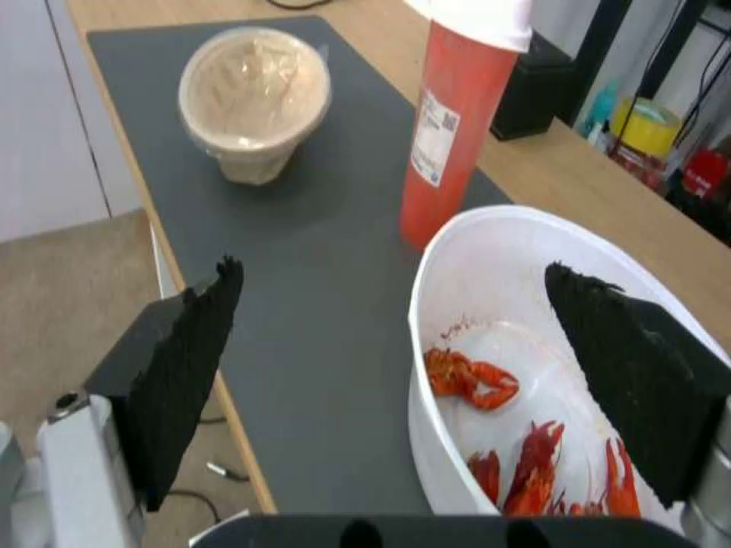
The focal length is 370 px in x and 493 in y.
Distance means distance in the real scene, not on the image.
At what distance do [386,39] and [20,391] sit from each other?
1160 mm

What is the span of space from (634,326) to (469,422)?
22.9cm

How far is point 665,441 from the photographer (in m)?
0.081

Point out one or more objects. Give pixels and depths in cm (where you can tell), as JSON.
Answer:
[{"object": "soiled beige bowl", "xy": [254, 95], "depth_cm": 46.2}, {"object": "white lid", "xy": [483, 20]}]

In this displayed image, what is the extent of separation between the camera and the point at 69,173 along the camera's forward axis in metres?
1.197

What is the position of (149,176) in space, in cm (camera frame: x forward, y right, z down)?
(39.6, -23.6, -7.9)

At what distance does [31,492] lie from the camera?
0.061m

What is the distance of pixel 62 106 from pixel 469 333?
132.9 cm

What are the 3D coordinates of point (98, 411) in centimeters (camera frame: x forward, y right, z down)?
(6.6, -4.9, 1.9)

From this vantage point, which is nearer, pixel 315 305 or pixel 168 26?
pixel 315 305

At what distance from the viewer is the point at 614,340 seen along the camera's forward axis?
9.3 centimetres

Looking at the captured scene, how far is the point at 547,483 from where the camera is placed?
0.830 feet

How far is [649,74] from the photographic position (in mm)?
1085

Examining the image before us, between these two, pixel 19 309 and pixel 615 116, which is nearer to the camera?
pixel 615 116

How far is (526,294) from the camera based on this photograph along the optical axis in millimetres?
335

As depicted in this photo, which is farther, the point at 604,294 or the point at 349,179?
the point at 349,179

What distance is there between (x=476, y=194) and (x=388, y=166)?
12.1 cm

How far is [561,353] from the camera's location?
335 millimetres
